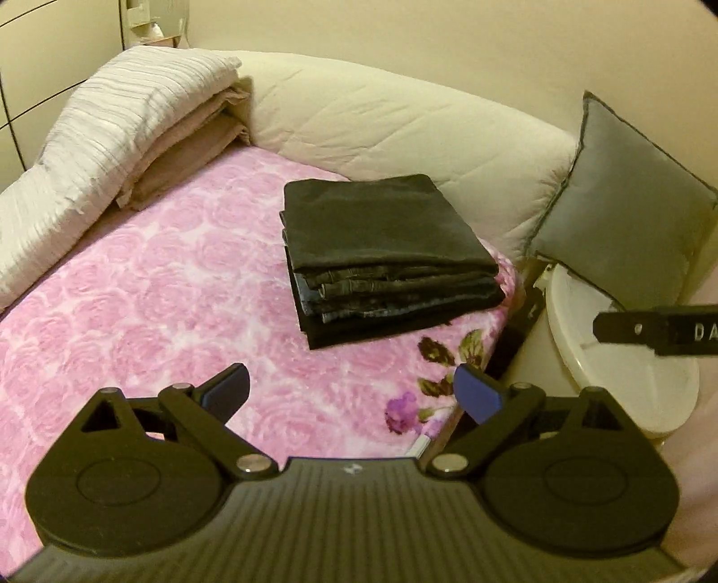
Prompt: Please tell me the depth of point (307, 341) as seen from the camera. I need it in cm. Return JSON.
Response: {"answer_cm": 55}

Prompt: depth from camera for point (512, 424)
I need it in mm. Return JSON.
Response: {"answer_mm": 71}

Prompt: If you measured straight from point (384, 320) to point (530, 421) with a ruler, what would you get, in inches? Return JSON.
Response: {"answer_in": 18}

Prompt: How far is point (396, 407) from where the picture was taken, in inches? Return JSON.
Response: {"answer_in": 19}

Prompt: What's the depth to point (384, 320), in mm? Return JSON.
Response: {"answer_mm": 525}

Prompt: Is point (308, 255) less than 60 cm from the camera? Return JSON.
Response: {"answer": true}

